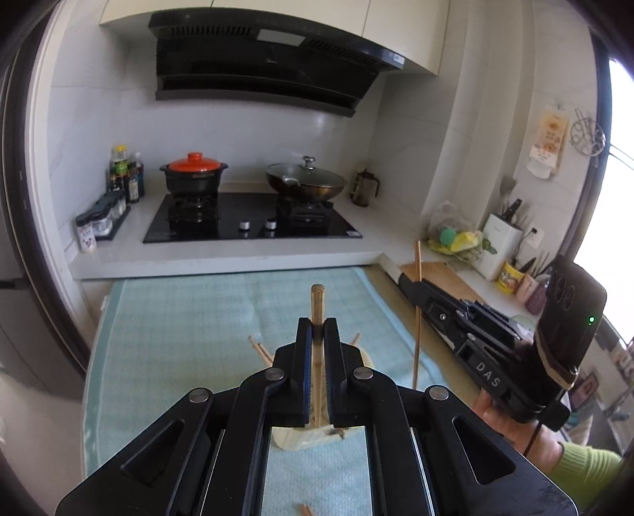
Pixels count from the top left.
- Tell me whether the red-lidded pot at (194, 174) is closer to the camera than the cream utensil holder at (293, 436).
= no
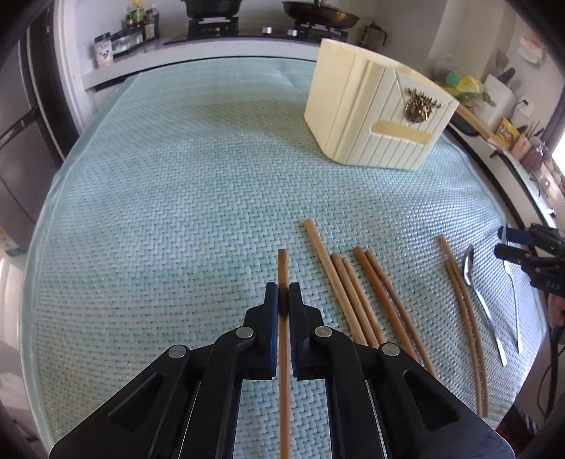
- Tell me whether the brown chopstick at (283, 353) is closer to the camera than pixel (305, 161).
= yes
